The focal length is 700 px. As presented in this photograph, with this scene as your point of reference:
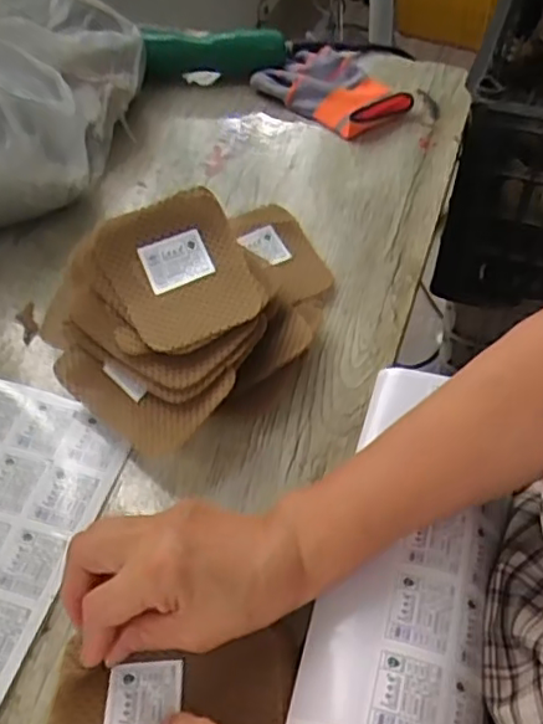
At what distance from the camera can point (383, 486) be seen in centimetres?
38.4

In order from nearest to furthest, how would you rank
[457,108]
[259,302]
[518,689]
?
[518,689], [259,302], [457,108]

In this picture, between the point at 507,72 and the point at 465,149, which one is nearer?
the point at 465,149

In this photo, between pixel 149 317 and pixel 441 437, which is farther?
pixel 149 317

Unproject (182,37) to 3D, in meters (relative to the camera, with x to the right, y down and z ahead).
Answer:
(-0.090, -0.331, 0.725)

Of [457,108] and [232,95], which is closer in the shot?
[457,108]

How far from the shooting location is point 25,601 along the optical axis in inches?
17.21

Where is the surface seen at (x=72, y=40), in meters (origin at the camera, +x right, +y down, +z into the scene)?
(-0.183, -0.297, 0.663)

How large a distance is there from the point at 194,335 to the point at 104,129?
309 mm

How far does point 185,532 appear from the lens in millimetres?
371

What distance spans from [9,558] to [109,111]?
42.6 centimetres

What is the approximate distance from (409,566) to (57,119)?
1.501ft

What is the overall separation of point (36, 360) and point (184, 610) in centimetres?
27.5

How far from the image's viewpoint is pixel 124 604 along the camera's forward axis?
35.9 centimetres

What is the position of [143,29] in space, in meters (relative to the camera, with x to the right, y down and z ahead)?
(-0.128, -0.337, 0.720)

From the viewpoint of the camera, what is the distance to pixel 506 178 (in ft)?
2.257

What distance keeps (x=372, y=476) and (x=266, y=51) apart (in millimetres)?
508

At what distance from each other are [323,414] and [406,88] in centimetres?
39.4

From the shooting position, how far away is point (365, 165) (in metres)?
0.649

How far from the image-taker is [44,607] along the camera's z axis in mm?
434

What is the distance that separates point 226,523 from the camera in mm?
386

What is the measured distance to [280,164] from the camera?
667 mm

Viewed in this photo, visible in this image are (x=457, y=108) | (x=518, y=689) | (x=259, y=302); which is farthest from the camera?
(x=457, y=108)
